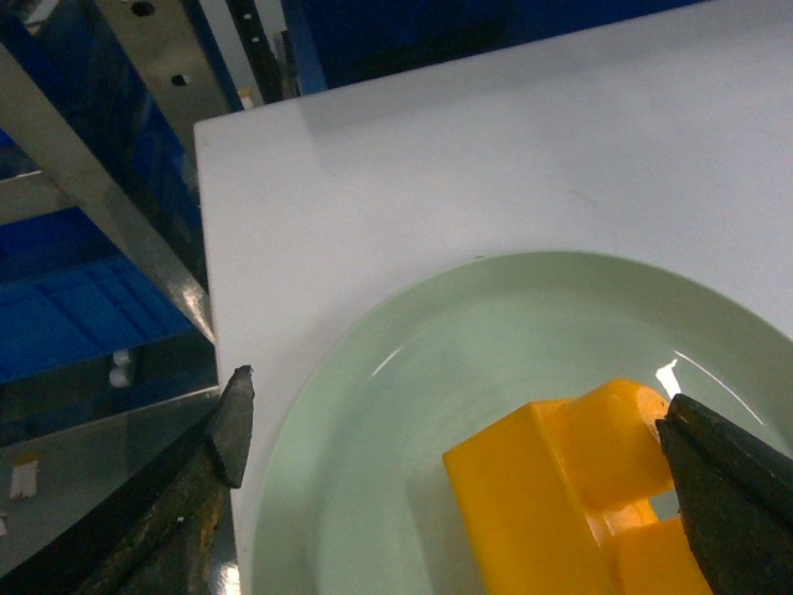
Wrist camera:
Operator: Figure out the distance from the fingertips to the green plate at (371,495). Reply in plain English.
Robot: Close to 0.070 m.
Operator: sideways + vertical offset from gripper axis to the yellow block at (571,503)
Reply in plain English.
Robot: Move 0.028 m to the right and 0.022 m down.
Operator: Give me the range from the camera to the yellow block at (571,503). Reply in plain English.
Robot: Close to 0.110 m.
